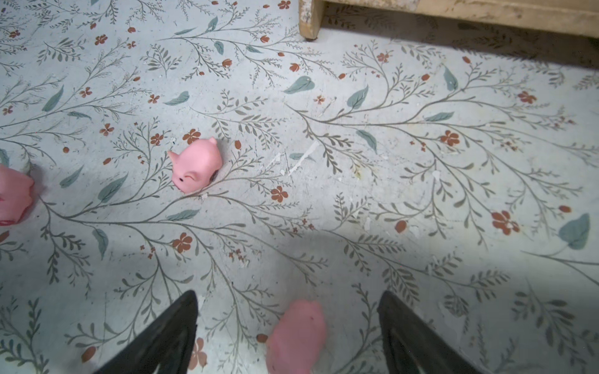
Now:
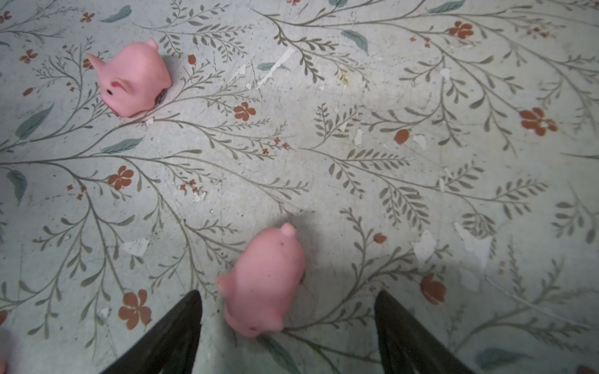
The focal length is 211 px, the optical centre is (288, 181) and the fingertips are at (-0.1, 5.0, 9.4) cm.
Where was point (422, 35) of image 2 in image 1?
[420, 140]
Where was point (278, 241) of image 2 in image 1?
[309, 315]
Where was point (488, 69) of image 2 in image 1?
[469, 175]
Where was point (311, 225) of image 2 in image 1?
[329, 295]
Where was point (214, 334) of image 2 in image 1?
out of view
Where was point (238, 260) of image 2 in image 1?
[278, 326]
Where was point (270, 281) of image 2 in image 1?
[303, 348]
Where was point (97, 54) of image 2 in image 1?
[162, 133]
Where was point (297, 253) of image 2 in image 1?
[322, 326]
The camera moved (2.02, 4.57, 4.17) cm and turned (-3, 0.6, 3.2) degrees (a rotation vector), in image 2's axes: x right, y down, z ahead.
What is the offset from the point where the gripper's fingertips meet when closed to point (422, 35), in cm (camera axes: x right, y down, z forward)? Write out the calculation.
Match in image 1: (420, 140)
Lens distortion: small
Corrected for the turn = (420, 140) rotated by (3, -0.6, -3.2) degrees = (416, 121)
Disparity in y = 121 - 35 = 86 px
Pixels from centre = 121 - 181 = -60 px
Depth = (focal length · move down - pixels from centre · move ahead) / disparity = (211 · 4.57 - (-60) · 4.17) / 86 = (964.27 - (-250.2)) / 86 = 1214.47 / 86 = 14.1 cm
Right of the camera ≈ 9.0 cm
Down from the camera ≈ -9.2 cm
From the fingertips = (right, down, depth) - fingertips = (9.0, -9.2, 14.1) - (-0.1, 5.0, 9.4) = (9.1, -14.2, 4.7) cm
Would closing now pinch that exact spot? no
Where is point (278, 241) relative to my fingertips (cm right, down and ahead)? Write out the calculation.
Match in image 1: (309, 315)
Lens distortion: small, but non-square pixels can throw off triangulation
Depth by eye ≈ 9.4 cm
Right of the camera ≈ -0.5 cm
Down from the camera ≈ 2.5 cm
From the fingertips = (right, down, depth) - fingertips = (-0.5, 2.5, 9.4) - (-0.1, 5.0, 9.4) = (-0.4, -2.5, 0.0) cm
Would closing now pinch that exact spot? no
